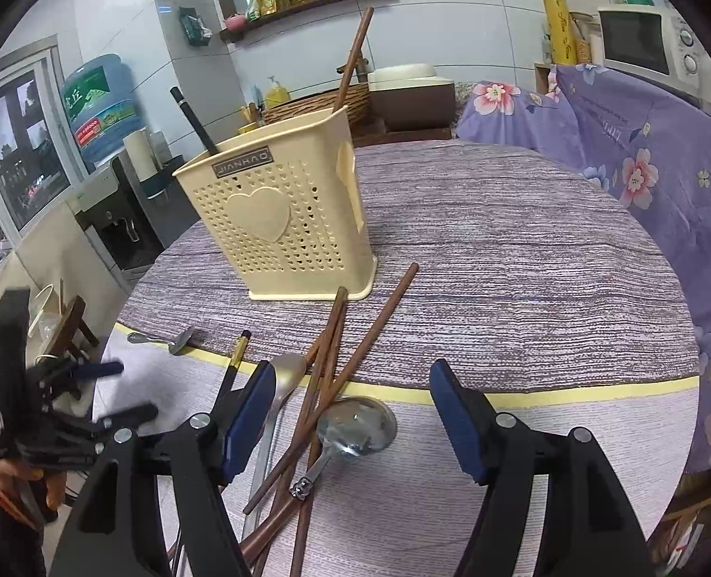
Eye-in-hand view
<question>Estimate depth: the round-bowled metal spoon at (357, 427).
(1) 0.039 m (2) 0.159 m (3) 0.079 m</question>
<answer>2</answer>
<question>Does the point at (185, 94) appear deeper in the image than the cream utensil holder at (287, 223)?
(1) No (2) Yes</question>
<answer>2</answer>
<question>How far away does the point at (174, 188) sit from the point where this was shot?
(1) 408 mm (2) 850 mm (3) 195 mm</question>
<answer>2</answer>
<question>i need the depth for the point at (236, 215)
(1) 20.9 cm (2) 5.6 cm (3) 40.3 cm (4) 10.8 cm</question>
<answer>1</answer>
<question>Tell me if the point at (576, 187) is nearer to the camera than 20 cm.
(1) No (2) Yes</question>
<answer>1</answer>
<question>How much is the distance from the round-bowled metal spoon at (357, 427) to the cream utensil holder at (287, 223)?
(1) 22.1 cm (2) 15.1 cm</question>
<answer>2</answer>
